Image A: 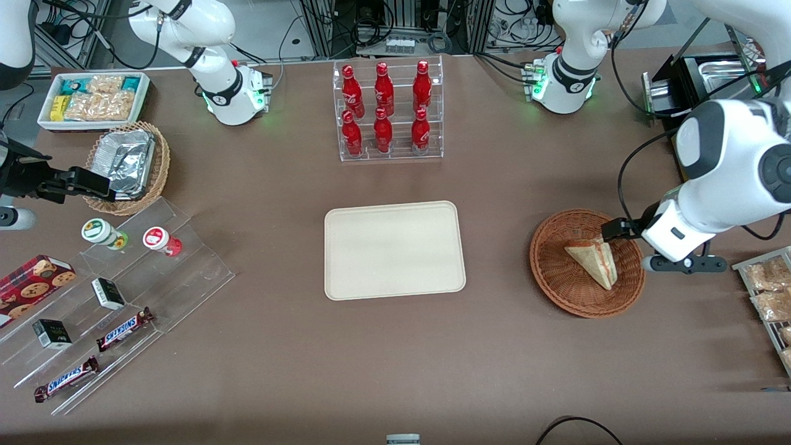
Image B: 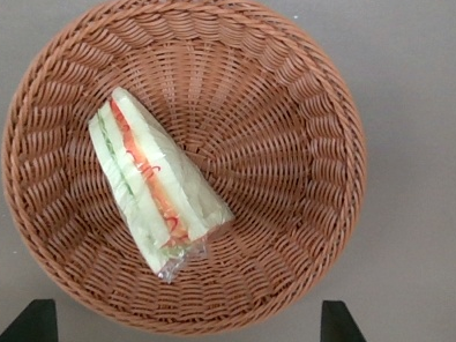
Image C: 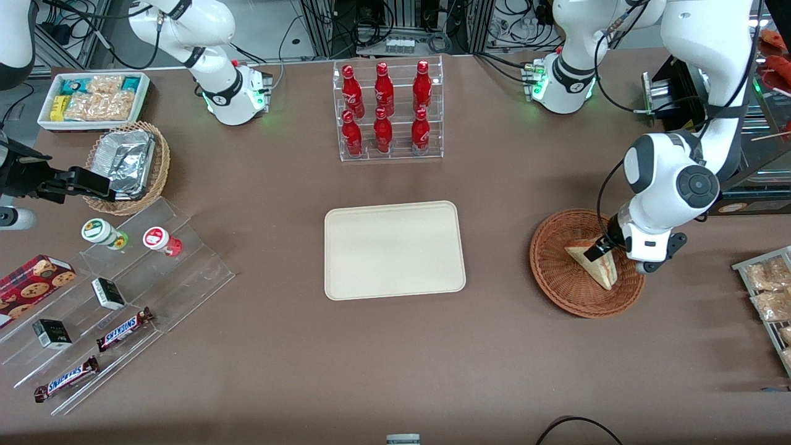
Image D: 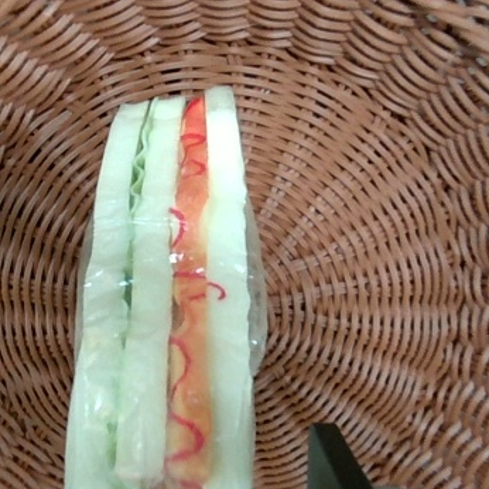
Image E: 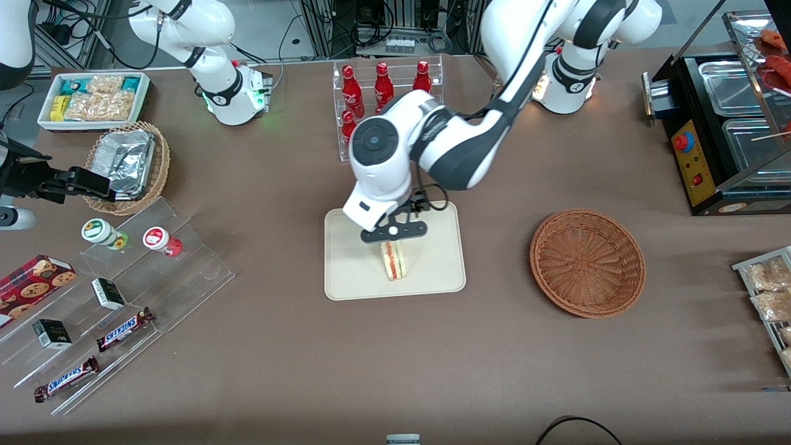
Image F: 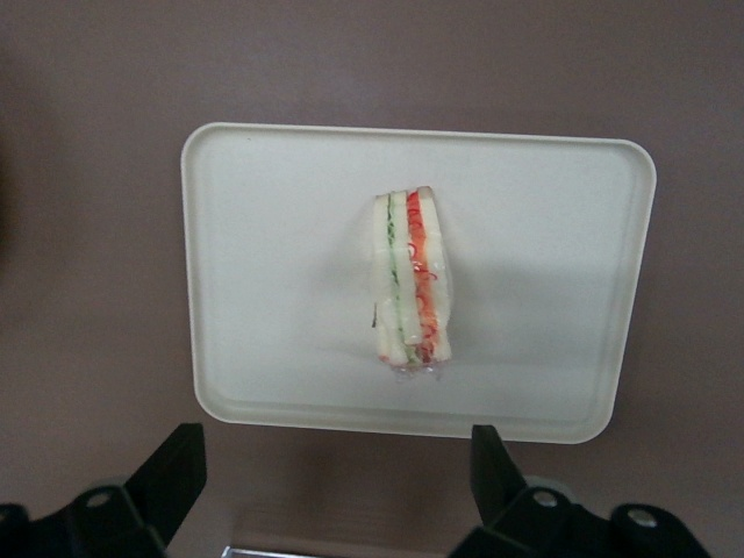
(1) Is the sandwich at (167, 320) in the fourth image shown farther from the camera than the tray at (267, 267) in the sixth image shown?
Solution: no
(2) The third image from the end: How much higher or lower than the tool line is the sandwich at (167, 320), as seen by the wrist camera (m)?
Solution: up: 0.035 metres
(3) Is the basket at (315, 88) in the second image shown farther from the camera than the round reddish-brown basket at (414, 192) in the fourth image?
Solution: yes
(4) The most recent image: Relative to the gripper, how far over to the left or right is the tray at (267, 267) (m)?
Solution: left: 0.080 metres
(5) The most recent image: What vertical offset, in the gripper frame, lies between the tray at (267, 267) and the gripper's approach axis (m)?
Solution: up: 0.029 metres
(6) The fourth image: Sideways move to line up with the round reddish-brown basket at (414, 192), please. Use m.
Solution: right: 0.107 metres
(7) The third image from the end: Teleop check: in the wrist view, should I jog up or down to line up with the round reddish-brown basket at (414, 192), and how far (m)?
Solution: up: 0.067 metres
